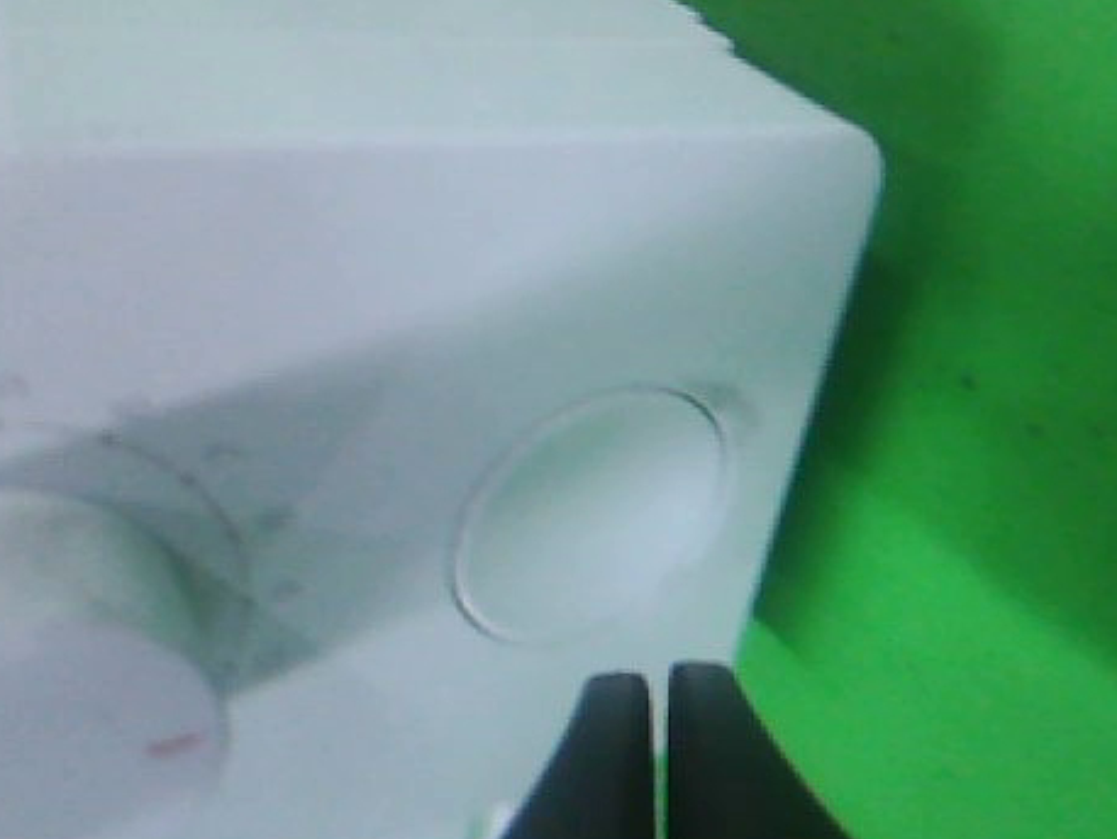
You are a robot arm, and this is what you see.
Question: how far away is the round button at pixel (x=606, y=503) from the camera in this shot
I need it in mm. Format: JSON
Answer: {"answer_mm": 134}

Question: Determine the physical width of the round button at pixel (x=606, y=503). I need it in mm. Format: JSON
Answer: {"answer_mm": 34}

